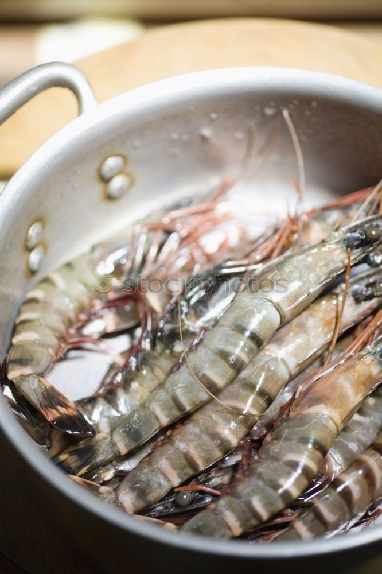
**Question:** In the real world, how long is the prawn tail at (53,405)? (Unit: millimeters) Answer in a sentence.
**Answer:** Physically, the prawn tail at (53,405) is about 36 mm in length.

